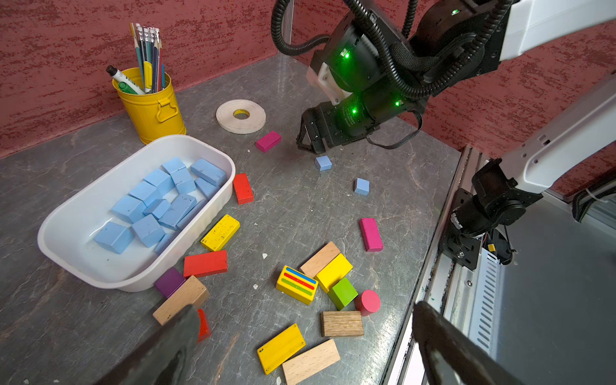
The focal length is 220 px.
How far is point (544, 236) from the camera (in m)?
0.50
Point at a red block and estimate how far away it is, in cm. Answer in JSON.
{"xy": [208, 263], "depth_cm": 33.1}
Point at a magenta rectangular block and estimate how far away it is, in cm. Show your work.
Pixel: (373, 242)
Edges: (367, 218), (375, 251)
Span in the image = sqrt((375 - 367)^2 + (251 - 218)^2) = 34 px
Real span ≈ 6.1 cm
Distance = focal length * real span / span in the image = 220 * 6.1 / 34 = 39.5 cm
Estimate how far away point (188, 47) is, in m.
0.56
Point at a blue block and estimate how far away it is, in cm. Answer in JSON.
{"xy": [114, 238], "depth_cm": 31.3}
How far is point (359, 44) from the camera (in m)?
0.22
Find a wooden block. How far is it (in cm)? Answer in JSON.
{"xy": [191, 294], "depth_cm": 29.0}
